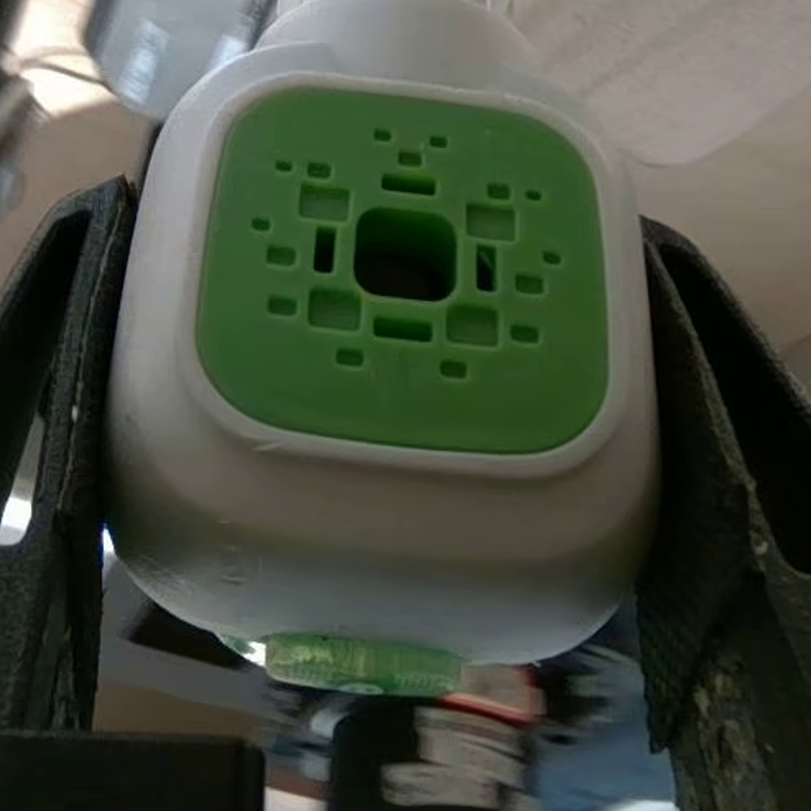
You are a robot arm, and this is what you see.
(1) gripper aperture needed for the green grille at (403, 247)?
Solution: 3.8 cm.
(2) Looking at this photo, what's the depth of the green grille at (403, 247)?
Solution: 10.8 cm.
